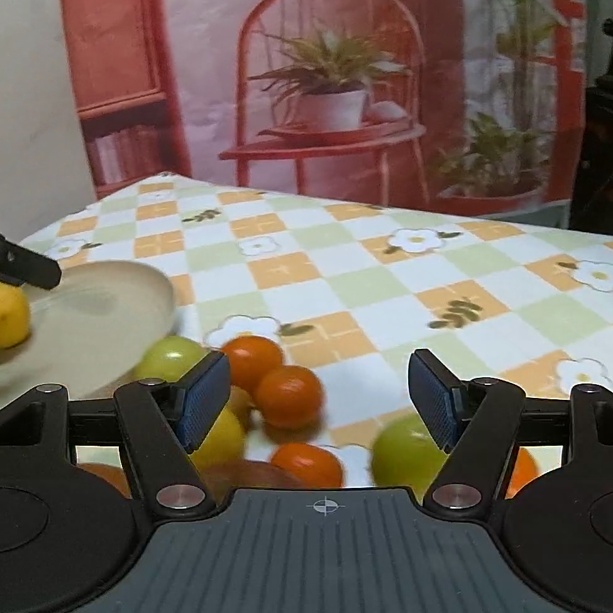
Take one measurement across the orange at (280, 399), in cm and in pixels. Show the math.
Physical size: about 4.0 cm
Opposite edges: (253, 401), (325, 398)
Size in the image = sqrt((325 - 253)^2 + (401 - 398)^2) = 72 px
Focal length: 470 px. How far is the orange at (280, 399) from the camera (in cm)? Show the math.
Distance = focal length * physical size / size in the image = 470 * 4.0 / 72 = 26.1 cm
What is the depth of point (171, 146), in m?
0.91
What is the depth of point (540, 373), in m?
0.27
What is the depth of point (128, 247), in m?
0.49
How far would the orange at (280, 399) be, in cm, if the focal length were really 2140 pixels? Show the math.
Distance = focal length * physical size / size in the image = 2140 * 4.0 / 72 = 118.9 cm
